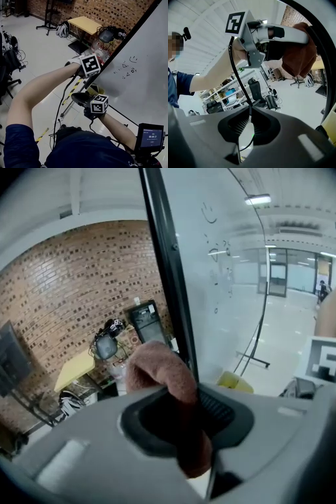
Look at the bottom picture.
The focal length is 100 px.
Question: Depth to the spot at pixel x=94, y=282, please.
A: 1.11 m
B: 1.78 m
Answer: A

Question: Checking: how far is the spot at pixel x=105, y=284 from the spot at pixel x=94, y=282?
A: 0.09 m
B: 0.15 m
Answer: B

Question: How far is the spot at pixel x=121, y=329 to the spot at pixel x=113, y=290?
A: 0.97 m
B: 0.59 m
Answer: B

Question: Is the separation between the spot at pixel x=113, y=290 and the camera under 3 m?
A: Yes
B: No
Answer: A

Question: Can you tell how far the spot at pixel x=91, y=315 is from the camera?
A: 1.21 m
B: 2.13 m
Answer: A

